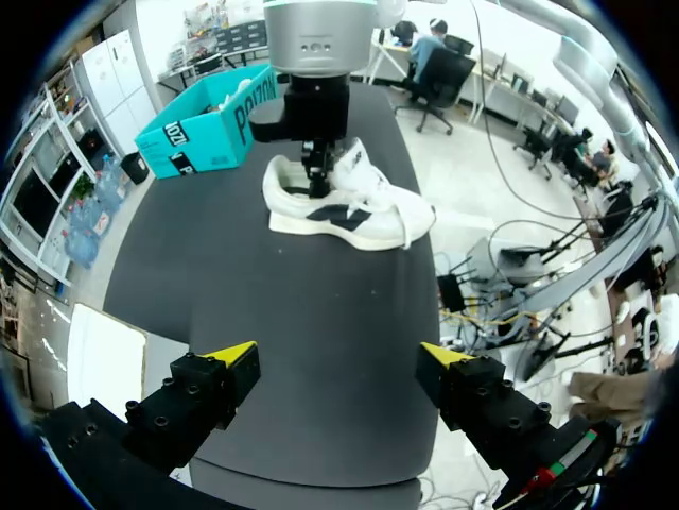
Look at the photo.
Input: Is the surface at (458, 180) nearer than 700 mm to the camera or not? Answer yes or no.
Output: no
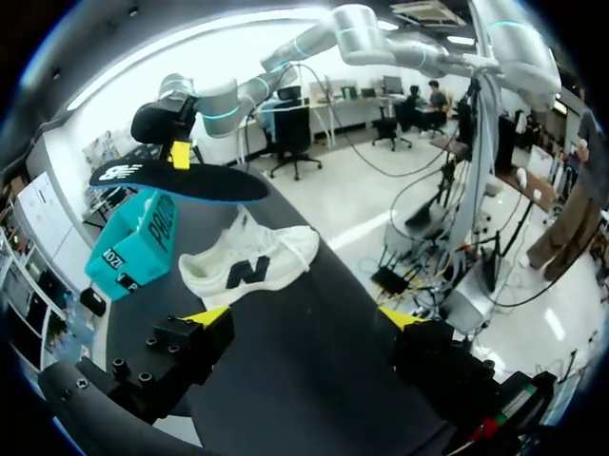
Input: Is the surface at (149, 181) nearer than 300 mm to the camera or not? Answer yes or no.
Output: yes
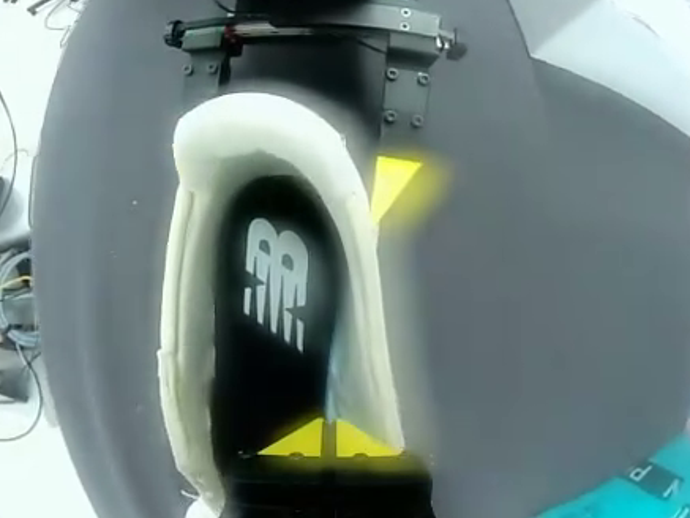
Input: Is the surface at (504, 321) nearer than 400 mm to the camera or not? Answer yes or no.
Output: yes
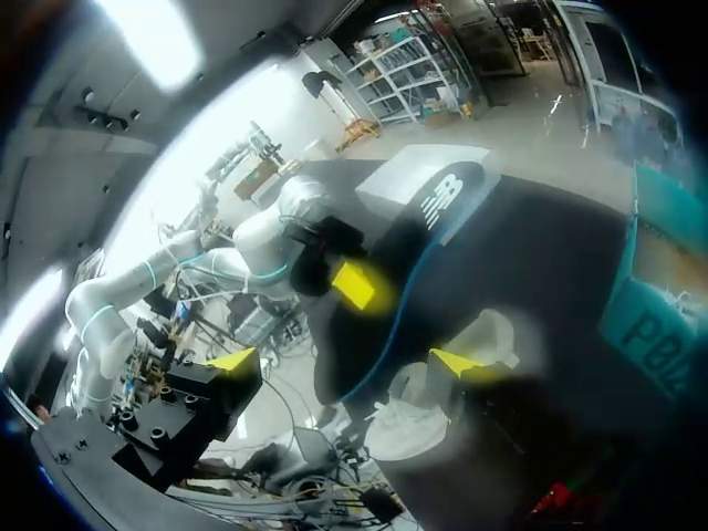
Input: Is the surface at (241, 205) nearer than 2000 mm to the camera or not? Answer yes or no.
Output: no
